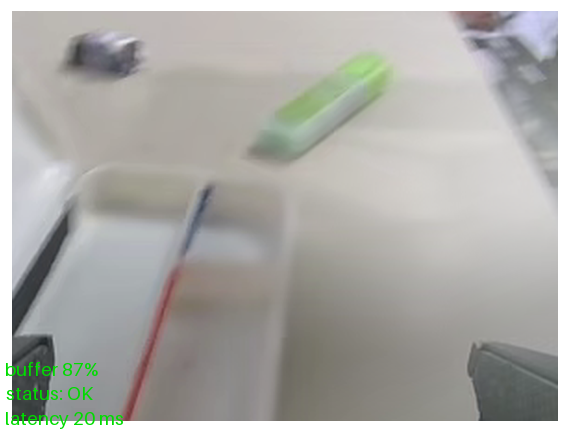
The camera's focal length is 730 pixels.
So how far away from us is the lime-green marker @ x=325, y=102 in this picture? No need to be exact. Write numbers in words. three hundred seventy-five millimetres
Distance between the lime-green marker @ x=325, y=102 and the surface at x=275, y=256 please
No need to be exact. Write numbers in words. one hundred twenty-six millimetres
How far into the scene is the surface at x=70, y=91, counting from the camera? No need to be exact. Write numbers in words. three hundred eighty-six millimetres
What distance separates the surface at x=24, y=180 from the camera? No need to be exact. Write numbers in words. two hundred sixty millimetres
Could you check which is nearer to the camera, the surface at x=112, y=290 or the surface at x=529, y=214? the surface at x=112, y=290
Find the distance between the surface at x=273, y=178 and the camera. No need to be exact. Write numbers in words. three hundred thirty-two millimetres
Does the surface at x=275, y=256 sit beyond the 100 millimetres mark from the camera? yes
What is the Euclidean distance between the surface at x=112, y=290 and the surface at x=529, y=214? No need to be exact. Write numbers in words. one hundred eighty-five millimetres
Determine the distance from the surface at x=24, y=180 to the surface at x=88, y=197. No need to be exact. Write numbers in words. twenty-nine millimetres
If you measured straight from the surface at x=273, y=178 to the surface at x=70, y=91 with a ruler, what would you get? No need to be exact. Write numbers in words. one hundred thirty-one millimetres
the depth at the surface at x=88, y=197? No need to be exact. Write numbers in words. two hundred eighty-two millimetres
